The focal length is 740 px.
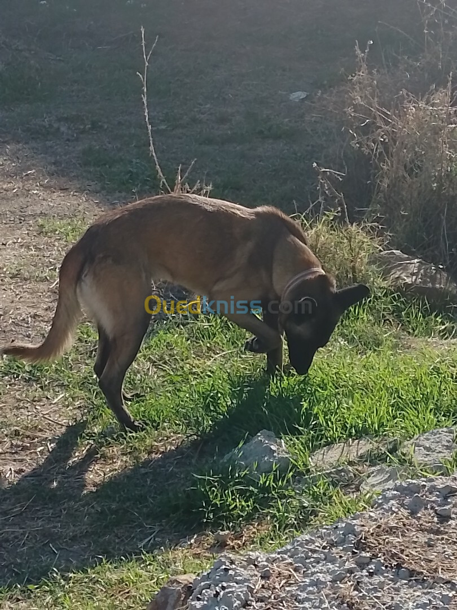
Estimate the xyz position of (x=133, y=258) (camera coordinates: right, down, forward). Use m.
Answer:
(-0.55, -0.27, 4.37)

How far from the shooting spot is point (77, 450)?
434 cm

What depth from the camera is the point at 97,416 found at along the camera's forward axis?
4.63 m

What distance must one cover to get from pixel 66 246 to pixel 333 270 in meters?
2.39

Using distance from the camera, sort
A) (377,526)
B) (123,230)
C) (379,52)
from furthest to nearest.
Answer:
(379,52)
(123,230)
(377,526)

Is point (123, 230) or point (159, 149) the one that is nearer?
point (123, 230)

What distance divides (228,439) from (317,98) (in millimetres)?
6953

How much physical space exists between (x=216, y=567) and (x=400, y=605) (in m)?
0.66

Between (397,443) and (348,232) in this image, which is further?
(348,232)

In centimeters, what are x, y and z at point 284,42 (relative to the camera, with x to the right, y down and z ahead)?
(97, -453, 1288)

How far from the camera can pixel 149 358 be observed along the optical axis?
204 inches

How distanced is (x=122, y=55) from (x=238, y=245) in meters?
8.33

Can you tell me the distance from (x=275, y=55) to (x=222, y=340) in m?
8.27

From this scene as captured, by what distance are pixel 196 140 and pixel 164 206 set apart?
4.74 meters

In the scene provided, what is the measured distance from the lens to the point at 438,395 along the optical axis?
4289 millimetres

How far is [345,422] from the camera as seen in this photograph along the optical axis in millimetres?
4105

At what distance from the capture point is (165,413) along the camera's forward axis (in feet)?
14.9

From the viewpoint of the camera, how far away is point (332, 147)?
26.5 feet

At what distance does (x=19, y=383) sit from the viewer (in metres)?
4.91

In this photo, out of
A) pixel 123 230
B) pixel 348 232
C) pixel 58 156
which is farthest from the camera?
pixel 58 156

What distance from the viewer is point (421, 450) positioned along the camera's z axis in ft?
12.1

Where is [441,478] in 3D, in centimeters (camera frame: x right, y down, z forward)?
(92, 75, 320)
